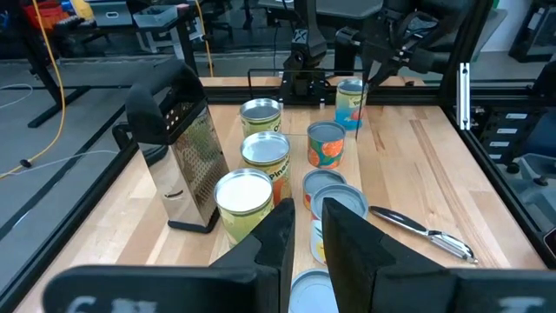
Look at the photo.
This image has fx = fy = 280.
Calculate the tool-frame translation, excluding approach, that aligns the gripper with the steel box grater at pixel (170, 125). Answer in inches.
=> Shift 5.8 inches left and 1.0 inches down.
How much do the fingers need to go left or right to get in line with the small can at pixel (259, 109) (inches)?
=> It comes to 1.8 inches left.
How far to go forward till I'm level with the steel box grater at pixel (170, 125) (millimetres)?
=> Around 247 millimetres forward.
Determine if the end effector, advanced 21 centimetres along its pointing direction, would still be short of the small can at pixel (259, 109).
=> yes
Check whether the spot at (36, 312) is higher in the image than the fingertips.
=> No.
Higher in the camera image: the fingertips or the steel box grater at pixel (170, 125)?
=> The steel box grater at pixel (170, 125) is higher in the camera image.
